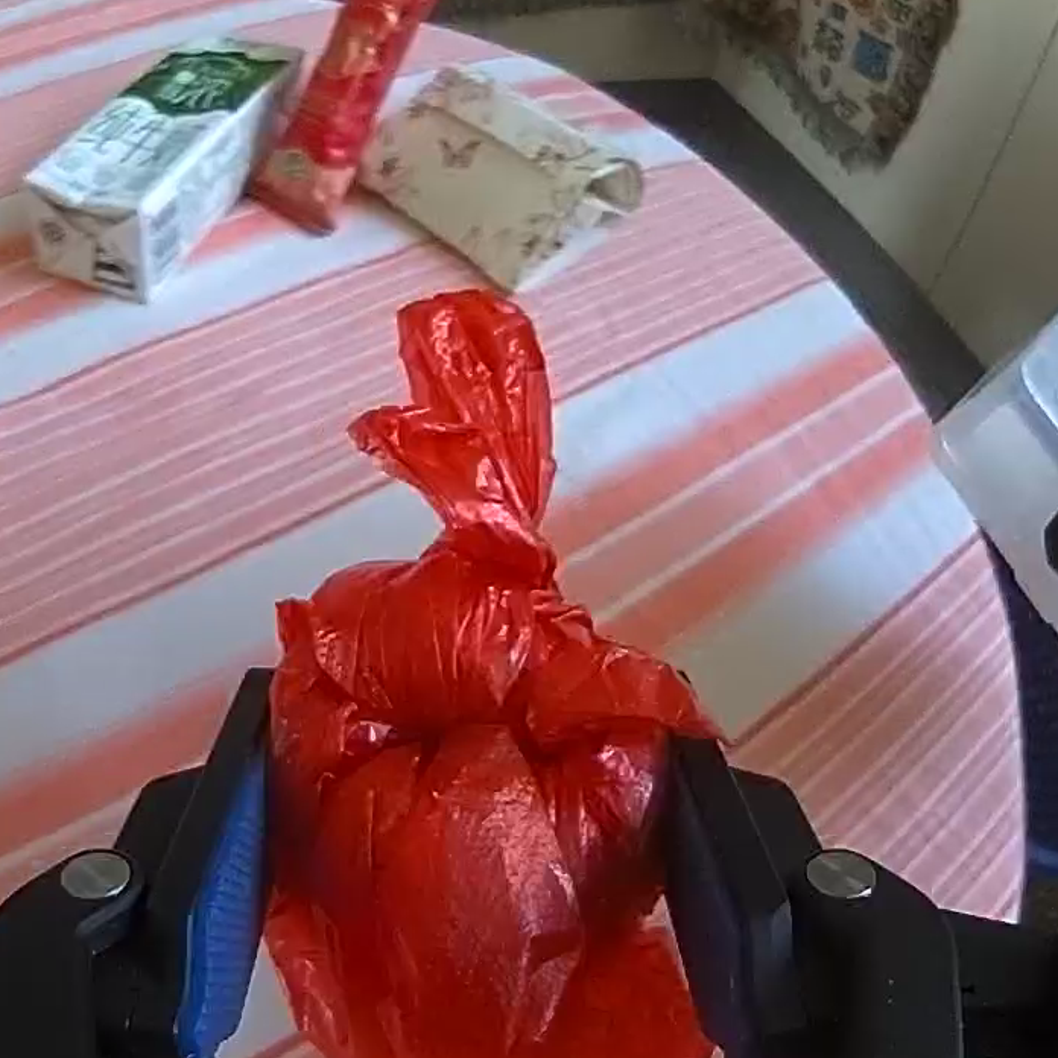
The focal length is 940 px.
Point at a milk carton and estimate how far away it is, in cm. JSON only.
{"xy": [166, 180], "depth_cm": 27.0}
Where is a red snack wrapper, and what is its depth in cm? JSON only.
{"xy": [370, 58], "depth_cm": 30.2}
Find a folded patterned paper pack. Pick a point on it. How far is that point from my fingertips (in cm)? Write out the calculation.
Where the fingertips would meet: at (461, 699), depth ≈ 13.1 cm
Folded patterned paper pack: at (499, 172), depth ≈ 30.4 cm
Forward = object depth - fingertip depth = 30.4 - 13.1 = 17.3 cm
Right of the fingertips ≈ 1.2 cm
Down from the fingertips ≈ -12.9 cm
Distance = √(forward² + right² + down²) = √(17.3² + 1.2² + (-12.9)²) = 21.6 cm
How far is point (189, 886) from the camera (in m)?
0.075
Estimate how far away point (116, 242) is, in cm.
27.2
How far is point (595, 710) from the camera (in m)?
0.102
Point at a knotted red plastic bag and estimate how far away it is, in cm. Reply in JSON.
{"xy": [487, 911], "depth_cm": 8.7}
